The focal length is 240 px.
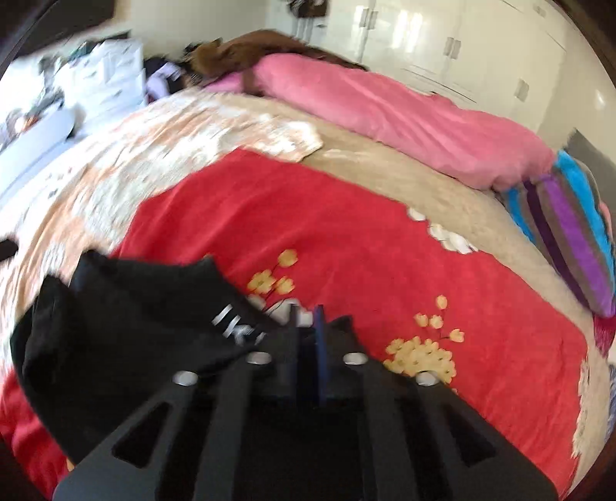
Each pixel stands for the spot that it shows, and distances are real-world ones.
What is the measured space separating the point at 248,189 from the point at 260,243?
81 millimetres

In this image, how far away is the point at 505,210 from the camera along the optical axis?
18.93 inches

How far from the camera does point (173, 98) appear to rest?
624 mm

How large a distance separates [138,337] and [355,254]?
224 millimetres

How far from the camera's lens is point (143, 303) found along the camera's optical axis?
0.530 ft

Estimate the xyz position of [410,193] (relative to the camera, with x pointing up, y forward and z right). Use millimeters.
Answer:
(112, 399, 195)

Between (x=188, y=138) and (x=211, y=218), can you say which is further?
(x=188, y=138)

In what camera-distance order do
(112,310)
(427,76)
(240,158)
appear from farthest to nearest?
(427,76) > (240,158) > (112,310)

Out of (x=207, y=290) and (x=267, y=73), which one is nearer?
(x=207, y=290)

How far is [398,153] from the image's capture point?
50.9cm

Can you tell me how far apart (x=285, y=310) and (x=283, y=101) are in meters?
0.69

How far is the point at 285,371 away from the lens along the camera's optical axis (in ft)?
0.24

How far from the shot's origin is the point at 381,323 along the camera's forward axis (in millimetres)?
211

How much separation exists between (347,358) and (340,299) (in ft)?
0.48

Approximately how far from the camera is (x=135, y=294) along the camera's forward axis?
0.17m

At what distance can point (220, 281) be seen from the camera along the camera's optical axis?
0.19m

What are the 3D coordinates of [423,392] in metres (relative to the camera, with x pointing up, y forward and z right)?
(-0.044, 0.058, 0.037)

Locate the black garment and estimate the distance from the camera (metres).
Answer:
[127, 319], 0.137 metres
